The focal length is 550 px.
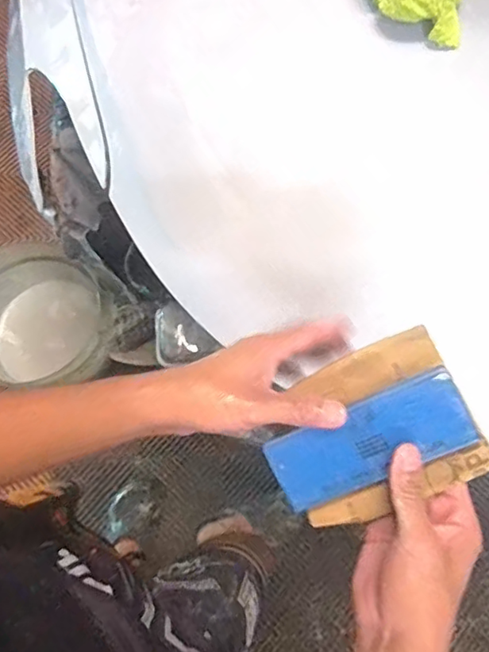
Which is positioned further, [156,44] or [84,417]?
[156,44]

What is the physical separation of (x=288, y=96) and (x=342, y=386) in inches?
15.08

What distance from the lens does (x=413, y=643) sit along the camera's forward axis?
34.8cm

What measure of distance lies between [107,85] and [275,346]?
42.8cm

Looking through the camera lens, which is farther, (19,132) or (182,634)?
(19,132)

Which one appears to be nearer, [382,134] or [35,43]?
[382,134]

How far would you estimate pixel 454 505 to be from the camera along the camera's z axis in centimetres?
38.3

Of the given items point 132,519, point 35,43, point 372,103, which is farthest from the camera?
point 132,519

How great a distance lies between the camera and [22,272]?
1265 millimetres

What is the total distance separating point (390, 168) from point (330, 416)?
1.184ft

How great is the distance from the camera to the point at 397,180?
2.047ft

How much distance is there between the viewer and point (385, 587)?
0.360m

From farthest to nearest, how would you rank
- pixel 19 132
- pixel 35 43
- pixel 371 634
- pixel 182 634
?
pixel 19 132
pixel 35 43
pixel 182 634
pixel 371 634

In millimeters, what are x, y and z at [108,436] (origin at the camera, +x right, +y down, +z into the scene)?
(-93, 75, 388)

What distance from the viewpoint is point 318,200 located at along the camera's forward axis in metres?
0.632

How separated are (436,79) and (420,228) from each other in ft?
0.557

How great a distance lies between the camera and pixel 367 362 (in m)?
0.414

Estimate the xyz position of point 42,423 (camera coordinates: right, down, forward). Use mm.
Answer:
(-132, 63, 373)

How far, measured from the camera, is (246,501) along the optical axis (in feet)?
4.301

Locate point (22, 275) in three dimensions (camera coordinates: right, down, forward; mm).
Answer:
(-505, -117, 1270)

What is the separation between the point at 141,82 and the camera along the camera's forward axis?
64.5 cm

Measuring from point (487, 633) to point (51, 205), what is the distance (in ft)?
4.503

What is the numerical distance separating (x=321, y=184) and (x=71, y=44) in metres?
0.383
